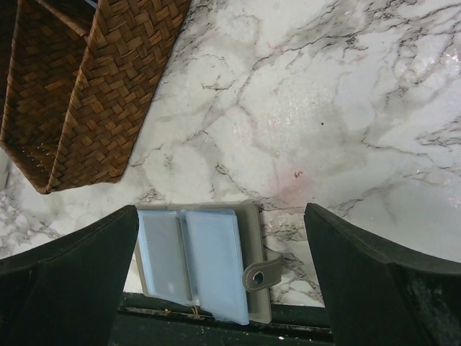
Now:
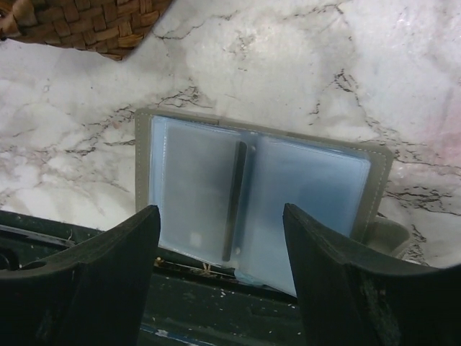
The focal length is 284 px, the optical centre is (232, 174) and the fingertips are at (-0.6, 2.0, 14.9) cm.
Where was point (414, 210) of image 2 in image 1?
[287, 242]
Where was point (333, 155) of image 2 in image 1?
[219, 215]
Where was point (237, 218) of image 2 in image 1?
[188, 268]
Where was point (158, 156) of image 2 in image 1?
[142, 234]
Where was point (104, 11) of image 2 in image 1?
[93, 166]
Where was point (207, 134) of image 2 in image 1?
[161, 216]
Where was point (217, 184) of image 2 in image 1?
[173, 247]
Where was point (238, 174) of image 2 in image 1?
[181, 239]
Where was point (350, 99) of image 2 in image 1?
[227, 178]
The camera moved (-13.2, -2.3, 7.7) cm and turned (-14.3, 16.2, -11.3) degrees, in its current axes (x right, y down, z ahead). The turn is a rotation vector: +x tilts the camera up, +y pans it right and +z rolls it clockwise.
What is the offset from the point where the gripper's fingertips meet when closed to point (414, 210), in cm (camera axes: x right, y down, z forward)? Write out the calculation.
Match in image 1: (287, 242)
Lens distortion: small
Corrected for the turn = (287, 242) rotated by (14.3, -16.2, 11.3) degrees = (199, 171)
Shift in x = 199 − 414 = -215 px
Pixels from centre = 199 − 232 = -33 px
Depth = (focal length × move right − pixels from centre × move ahead) ÷ shift = (284 × (-13.2) − (-33) × 7.7) ÷ (-215) = (-3748.8 − (-254.1)) ÷ (-215) = -3494.7 ÷ (-215) = 16.3 cm
Right of the camera ≈ 10.6 cm
Down from the camera ≈ 2.1 cm
Offset = (right, down, depth) − fingertips = (10.6, 2.1, 16.3) − (-0.6, 2.0, 14.9) = (11.2, 0.1, 1.4) cm
Between the fingers? no
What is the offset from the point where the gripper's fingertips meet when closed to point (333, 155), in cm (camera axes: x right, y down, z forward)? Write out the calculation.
Match in image 1: (219, 215)
Lens distortion: small
Corrected for the turn = (219, 215) rotated by (14.3, -16.2, 11.3) degrees = (134, 132)
Shift in x = 134 − 333 = -199 px
Pixels from centre = 134 − 232 = -98 px
Depth = (focal length × move right − pixels from centre × move ahead) ÷ shift = (284 × (-13.2) − (-98) × 7.7) ÷ (-199) = (-3748.8 − (-754.6)) ÷ (-199) = -2994.2 ÷ (-199) = 15.0 cm
Right of the camera = (x − centre x) × depth ÷ focal length = (333 − 232) × 15.0 ÷ 284 = 5.3 cm
Down from the camera = (y − centre y) × depth ÷ focal length = (155 − 174) × 15.0 ÷ 284 = -1.0 cm
Offset = (right, down, depth) − fingertips = (5.3, -1.0, 15.0) − (-0.6, 2.0, 14.9) = (5.9, -3.0, 0.1) cm
Between the fingers? no
